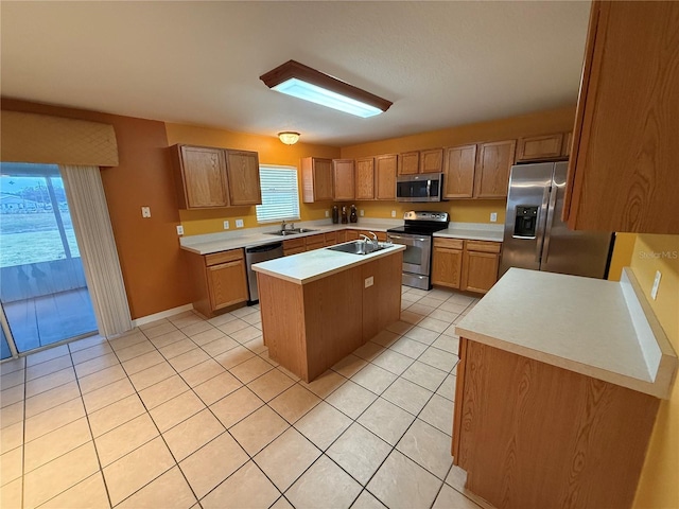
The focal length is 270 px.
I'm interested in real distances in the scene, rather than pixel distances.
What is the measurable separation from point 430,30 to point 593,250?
2.91m

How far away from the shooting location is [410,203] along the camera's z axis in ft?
15.4

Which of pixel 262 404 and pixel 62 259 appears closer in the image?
pixel 262 404

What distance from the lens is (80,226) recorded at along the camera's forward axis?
9.27ft

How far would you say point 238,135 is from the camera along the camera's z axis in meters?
3.99

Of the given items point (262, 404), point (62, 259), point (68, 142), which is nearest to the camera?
point (262, 404)

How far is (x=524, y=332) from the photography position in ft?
3.83

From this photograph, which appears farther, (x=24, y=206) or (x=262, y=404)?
(x=24, y=206)

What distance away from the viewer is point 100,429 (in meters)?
1.85

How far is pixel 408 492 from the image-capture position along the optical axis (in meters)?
1.40

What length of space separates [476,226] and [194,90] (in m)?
4.02

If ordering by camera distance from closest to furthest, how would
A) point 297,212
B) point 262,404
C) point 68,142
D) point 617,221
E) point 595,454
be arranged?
point 617,221, point 595,454, point 262,404, point 68,142, point 297,212

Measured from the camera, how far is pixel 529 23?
1.58 metres

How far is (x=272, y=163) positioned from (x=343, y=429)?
4.03 metres

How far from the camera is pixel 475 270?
12.2ft

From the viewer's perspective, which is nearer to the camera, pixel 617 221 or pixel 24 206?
pixel 617 221

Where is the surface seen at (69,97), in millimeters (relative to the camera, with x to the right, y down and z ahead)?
(-2448, -1428, 2406)

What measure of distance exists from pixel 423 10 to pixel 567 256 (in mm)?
2998

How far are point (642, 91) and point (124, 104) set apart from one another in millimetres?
3728

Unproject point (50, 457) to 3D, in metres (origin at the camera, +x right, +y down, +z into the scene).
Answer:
(-1.81, 1.28, 1.67)

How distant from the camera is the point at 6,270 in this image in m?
2.81

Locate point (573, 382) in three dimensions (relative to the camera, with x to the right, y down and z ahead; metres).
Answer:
(0.90, 0.49, 1.02)

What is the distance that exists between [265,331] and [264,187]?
278cm
